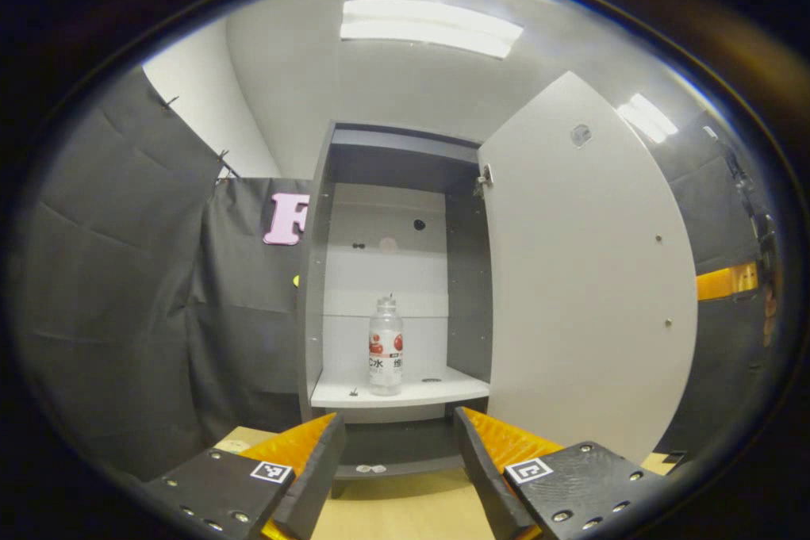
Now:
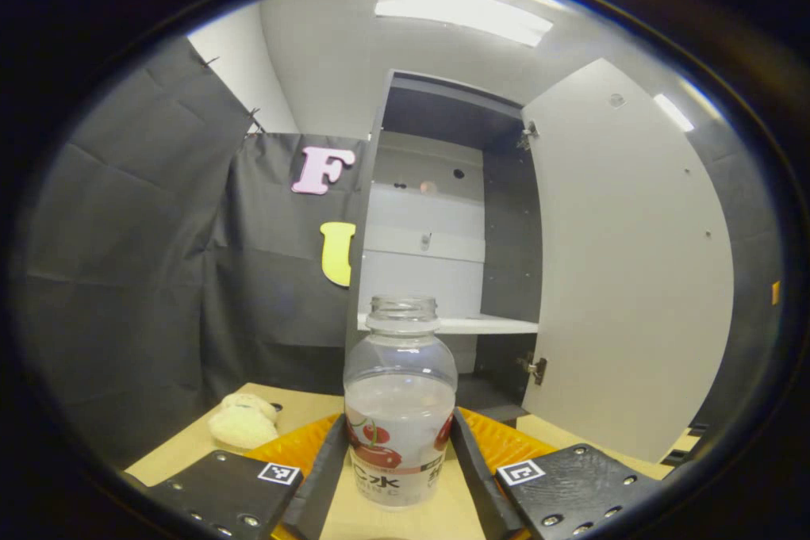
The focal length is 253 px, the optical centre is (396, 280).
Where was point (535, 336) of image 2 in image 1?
[486, 400]
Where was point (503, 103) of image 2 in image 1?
[457, 145]
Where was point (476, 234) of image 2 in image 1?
[439, 288]
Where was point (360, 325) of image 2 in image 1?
[316, 403]
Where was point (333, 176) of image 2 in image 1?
[302, 224]
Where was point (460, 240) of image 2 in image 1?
[423, 297]
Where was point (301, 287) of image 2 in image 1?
[278, 340]
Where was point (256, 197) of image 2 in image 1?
[230, 250]
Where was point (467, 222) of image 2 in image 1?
[430, 277]
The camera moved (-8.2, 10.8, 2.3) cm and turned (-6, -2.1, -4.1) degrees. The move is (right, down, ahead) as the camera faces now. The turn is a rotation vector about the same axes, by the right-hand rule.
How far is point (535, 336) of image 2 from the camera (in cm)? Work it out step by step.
Match in image 1: (486, 400)
Lens distortion: too large to triangulate
Depth by eye: about 42.6 cm
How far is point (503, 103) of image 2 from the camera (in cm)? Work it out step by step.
Match in image 1: (457, 145)
Lens distortion: too large to triangulate
Depth by eye: about 44.6 cm
